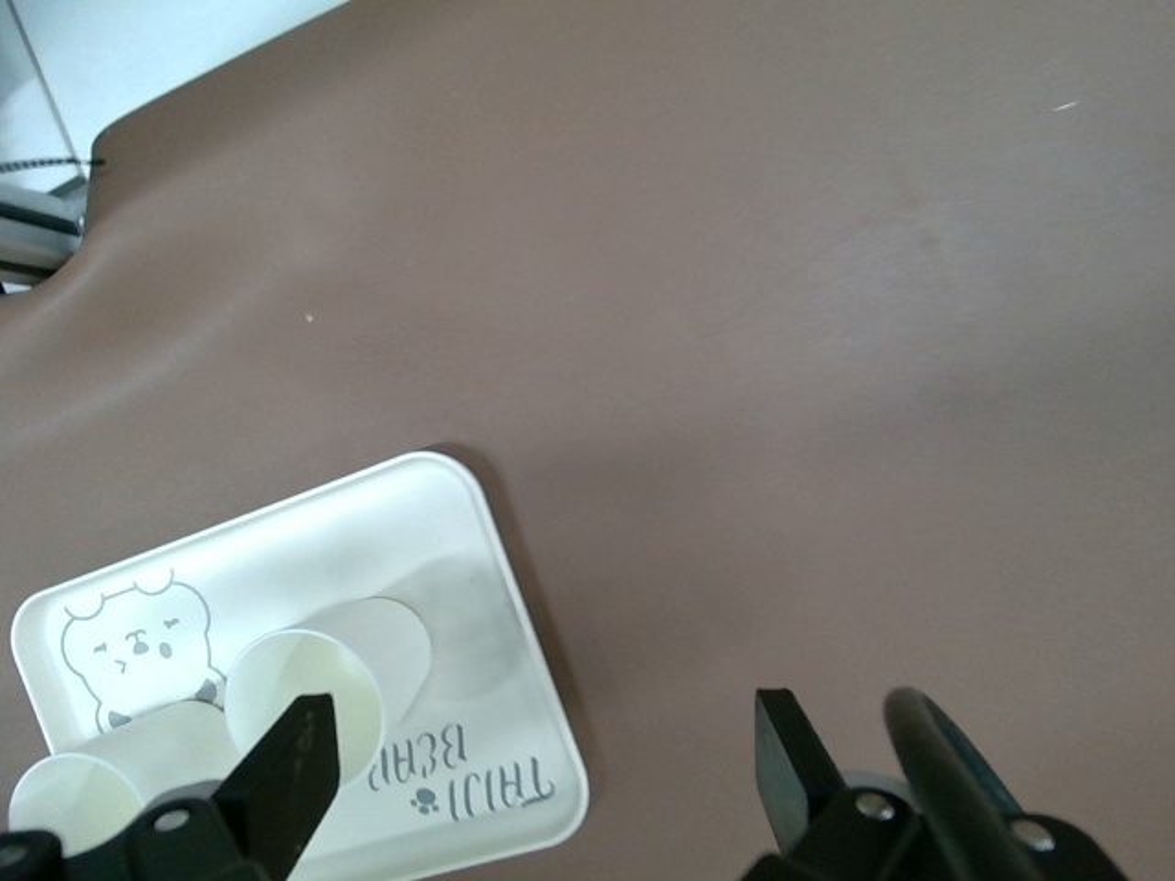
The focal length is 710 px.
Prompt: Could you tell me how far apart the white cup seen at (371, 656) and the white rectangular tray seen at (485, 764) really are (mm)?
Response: Around 113 millimetres.

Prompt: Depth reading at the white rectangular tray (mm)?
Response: The camera is 387 millimetres from the white rectangular tray.

